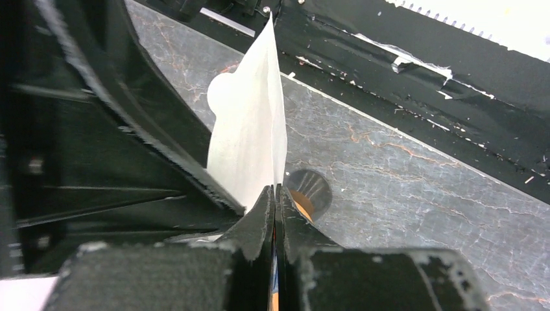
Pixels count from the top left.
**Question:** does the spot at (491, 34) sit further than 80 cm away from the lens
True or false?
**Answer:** false

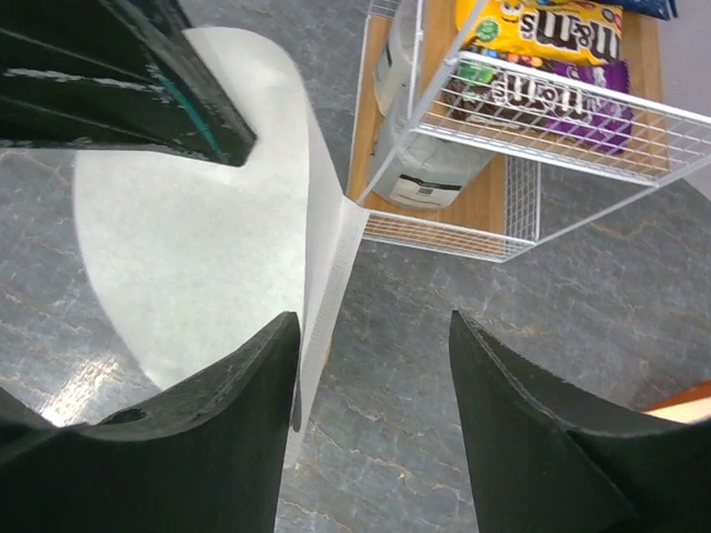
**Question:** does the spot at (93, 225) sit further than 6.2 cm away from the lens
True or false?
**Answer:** true

